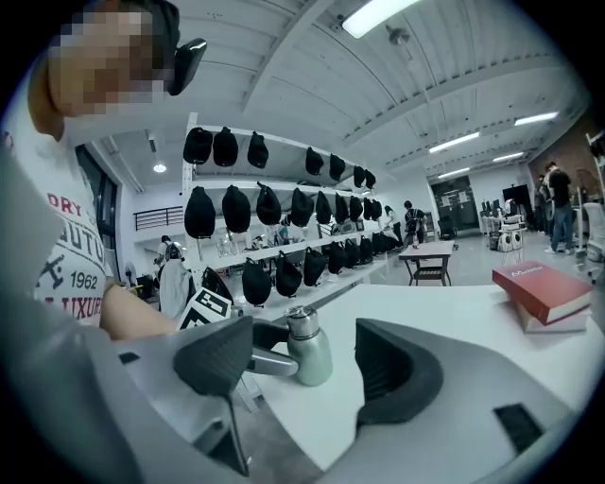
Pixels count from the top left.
Q1. Tell me if the surface at x=356, y=164 is beyond 140 inches from the camera.
A1. No.

Q2. So how far away from us is the surface at x=185, y=303 in this picture, in inches?
A2. 31.2

Q3. Is the surface at x=406, y=192 or is the surface at x=193, y=263 the farther one from the camera?
A3. surface at x=406, y=192

Q4. Give me the range from the camera to the surface at x=226, y=246. (in inches)
A4. 27.3

Q5. How much distance lies between the surface at x=406, y=192 and the surface at x=324, y=218, point to point, in inches?
A5. 196.2

Q6. Does the camera see the surface at x=343, y=332 from a shorter distance than the surface at x=324, y=218?
A6. Yes.

